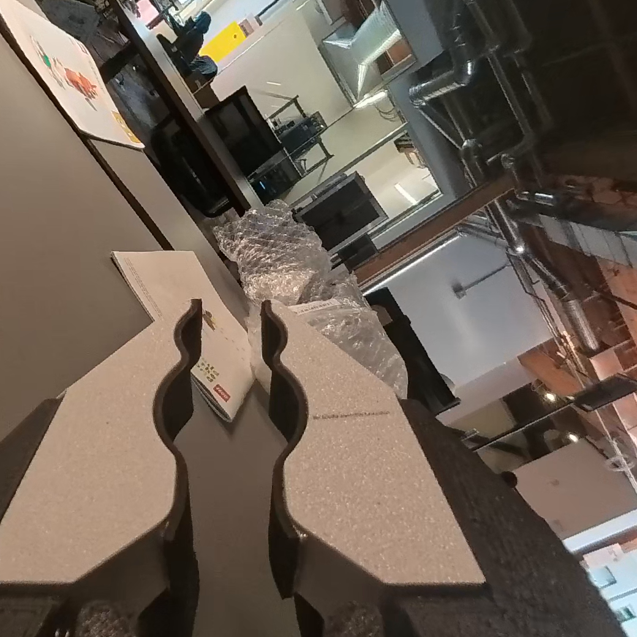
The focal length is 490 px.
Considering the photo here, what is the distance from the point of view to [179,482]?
7.3 cm

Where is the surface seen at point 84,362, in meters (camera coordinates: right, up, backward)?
(-0.103, -0.019, -0.197)

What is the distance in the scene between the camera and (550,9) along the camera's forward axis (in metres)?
4.17

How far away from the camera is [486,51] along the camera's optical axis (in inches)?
181.09

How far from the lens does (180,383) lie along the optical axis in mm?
97

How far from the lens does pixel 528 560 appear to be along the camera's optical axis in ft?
0.23

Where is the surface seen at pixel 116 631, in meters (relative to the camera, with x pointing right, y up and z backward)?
(-0.024, -0.037, -0.053)

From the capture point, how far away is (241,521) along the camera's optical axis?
24.6cm

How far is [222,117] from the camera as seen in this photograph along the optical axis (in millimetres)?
3041

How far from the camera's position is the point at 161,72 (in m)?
2.00

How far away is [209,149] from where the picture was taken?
207.6 cm
